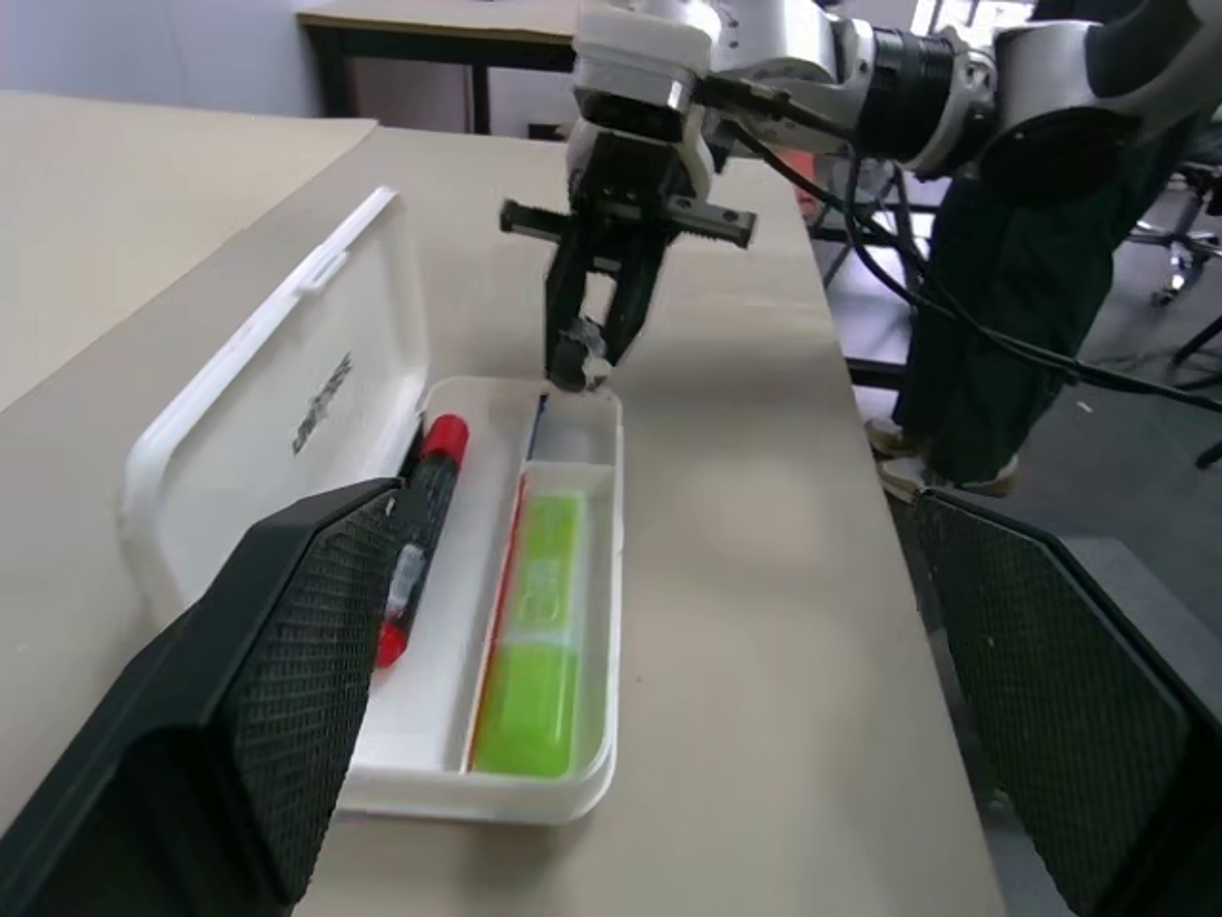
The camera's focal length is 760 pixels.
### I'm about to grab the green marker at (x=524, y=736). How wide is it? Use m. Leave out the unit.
0.025

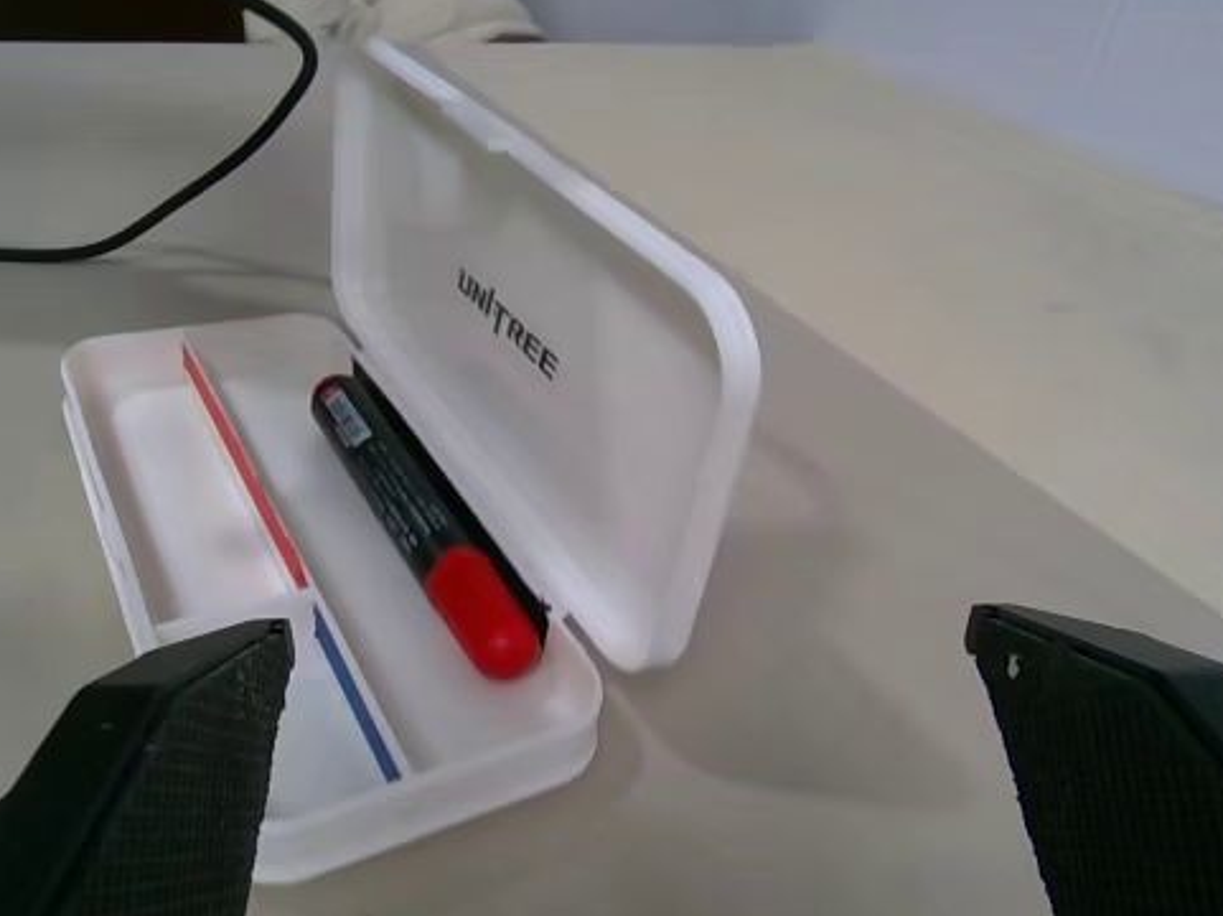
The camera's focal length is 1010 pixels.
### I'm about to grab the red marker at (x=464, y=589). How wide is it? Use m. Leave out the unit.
0.015

